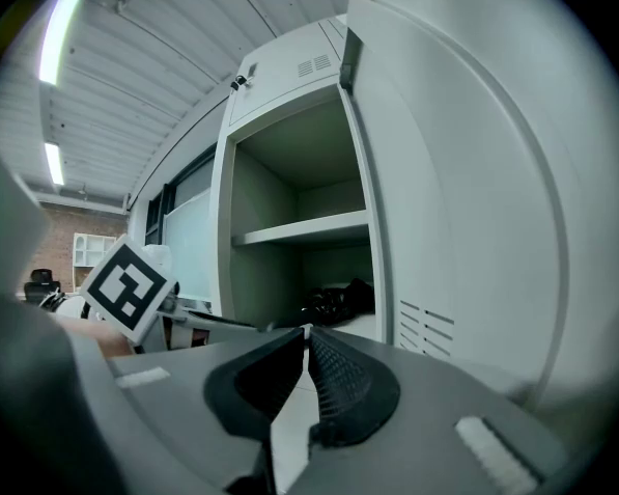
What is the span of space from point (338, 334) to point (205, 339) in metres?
0.12

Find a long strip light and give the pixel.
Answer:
(57, 40)

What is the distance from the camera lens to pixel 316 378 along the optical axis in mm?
89

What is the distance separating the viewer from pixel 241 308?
27.5 centimetres

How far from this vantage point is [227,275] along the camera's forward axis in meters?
0.25

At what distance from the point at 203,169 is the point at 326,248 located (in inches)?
75.98

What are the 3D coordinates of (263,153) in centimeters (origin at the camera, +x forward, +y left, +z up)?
(34.1, 11.0, 23.0)

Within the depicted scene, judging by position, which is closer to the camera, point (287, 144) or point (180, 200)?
point (287, 144)

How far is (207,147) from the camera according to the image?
145.5 cm

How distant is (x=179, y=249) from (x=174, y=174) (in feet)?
3.74

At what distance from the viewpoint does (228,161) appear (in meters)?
0.27

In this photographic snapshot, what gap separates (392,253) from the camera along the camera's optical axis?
0.479ft

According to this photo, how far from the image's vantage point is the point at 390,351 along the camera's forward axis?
0.07 meters

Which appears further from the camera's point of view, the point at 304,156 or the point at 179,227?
the point at 179,227

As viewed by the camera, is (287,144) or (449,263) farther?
(287,144)

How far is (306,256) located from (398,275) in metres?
0.48

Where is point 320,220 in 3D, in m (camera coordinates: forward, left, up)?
(0.232, -0.017, 0.040)

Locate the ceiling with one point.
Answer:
(161, 82)

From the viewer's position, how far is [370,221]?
6.06 inches
